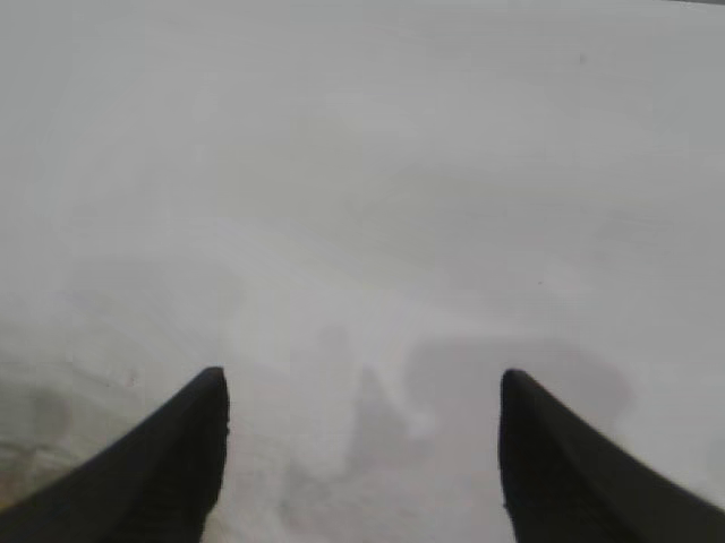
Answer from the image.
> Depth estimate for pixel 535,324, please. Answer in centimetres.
23.6 centimetres.
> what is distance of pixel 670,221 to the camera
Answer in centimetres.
23.7 centimetres.
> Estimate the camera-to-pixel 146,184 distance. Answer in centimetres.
30.5 centimetres.
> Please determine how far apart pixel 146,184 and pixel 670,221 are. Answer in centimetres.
24.8 centimetres.
